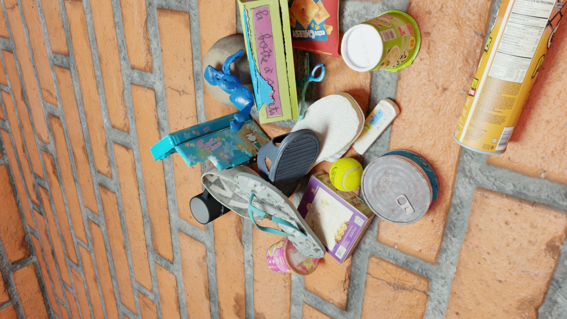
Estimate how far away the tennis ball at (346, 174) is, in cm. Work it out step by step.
Edges: (329, 171), (362, 171)
Actual size across the view: about 6.5 cm
Apparent size = 362 - 329 = 33 px
Focal length: about 410 px
Distance from the camera = focal length * actual size / apparent size = 410 * 6.5 / 33 = 80.8 cm
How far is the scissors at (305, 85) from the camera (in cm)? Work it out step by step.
Edges: (308, 52), (297, 120)
Actual size across the view: about 13.1 cm
Apparent size = sqrt((308 - 297)^2 + (120 - 52)^2) = 69 px
Distance from the camera = focal length * actual size / apparent size = 410 * 13.1 / 69 = 77.8 cm
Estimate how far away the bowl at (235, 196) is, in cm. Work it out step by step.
Edges: (201, 178), (249, 193)
Actual size across the view: about 12.1 cm
Apparent size = sqrt((249 - 201)^2 + (193 - 178)^2) = 50 px
Distance from the camera = focal length * actual size / apparent size = 410 * 12.1 / 50 = 99.2 cm
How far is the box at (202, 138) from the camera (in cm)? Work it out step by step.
Edges: (155, 160), (259, 126)
Actual size across the view: about 23.6 cm
Apparent size = sqrt((259 - 155)^2 + (160 - 126)^2) = 109 px
Distance from the camera = focal length * actual size / apparent size = 410 * 23.6 / 109 = 88.8 cm
